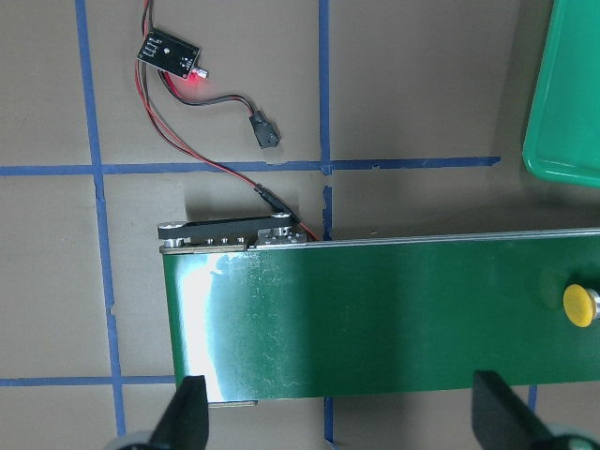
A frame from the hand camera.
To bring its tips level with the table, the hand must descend 31 cm.
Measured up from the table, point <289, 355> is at 7 cm.
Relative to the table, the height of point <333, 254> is 7 cm.
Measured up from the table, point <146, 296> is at 0 cm.
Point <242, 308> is 7 cm above the table.
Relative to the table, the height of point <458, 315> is 7 cm.
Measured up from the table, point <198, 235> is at 6 cm.
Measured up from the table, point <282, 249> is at 7 cm.
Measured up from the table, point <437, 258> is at 7 cm.
